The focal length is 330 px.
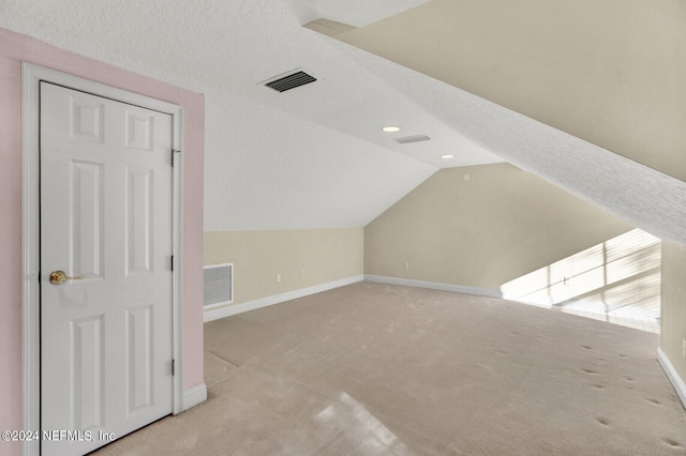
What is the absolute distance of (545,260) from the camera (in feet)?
17.9

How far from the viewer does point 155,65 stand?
2.22 m

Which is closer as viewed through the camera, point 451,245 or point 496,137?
point 496,137

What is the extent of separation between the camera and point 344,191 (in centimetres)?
545

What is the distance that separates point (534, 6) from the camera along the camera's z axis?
1164 mm

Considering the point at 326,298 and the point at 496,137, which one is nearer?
the point at 496,137

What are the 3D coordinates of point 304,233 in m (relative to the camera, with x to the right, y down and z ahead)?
(-0.70, 0.11, 6.01)

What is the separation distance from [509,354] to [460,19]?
3.23 m

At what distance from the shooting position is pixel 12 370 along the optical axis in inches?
63.6

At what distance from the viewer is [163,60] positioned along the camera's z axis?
2160 mm

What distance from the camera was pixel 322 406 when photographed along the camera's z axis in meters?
2.40

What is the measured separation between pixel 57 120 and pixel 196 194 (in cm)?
86

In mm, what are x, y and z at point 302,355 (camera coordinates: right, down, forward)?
(-407, 1298, 3312)

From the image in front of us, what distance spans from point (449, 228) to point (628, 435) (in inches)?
179

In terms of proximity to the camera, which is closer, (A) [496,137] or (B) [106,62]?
(B) [106,62]

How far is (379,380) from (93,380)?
6.66 feet

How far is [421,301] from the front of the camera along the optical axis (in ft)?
18.3

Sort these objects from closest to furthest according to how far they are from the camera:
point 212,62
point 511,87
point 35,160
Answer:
point 511,87 → point 35,160 → point 212,62

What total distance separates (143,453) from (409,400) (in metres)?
1.77

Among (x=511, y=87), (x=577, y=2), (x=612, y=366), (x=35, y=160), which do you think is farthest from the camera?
(x=612, y=366)

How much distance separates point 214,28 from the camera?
1.80 metres

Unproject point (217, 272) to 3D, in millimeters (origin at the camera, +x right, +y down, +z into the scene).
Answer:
(-1745, 616, 4527)

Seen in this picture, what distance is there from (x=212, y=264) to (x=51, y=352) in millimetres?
2774
